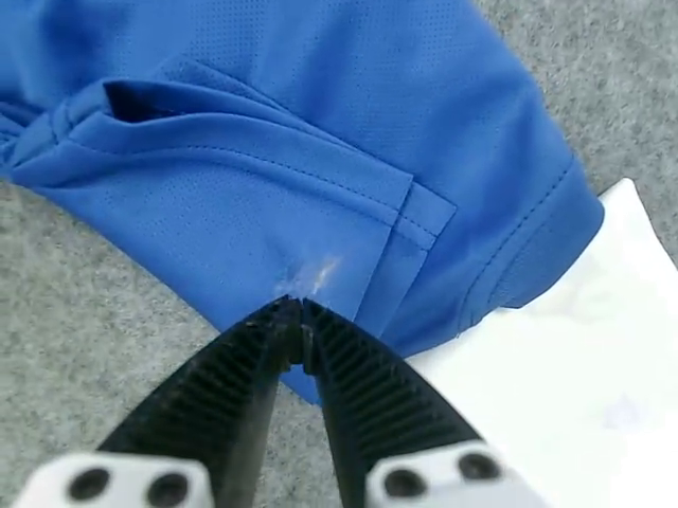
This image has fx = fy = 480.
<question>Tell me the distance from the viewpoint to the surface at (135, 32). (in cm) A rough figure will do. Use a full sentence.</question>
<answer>The surface at (135, 32) sits 15 centimetres from the camera.</answer>
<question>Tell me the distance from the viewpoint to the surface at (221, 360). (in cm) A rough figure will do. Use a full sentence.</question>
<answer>The surface at (221, 360) sits 11 centimetres from the camera.</answer>
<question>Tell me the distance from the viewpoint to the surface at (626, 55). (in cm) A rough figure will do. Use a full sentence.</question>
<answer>The surface at (626, 55) sits 17 centimetres from the camera.</answer>
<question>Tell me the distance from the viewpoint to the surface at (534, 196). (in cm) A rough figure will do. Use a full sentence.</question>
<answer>The surface at (534, 196) sits 15 centimetres from the camera.</answer>
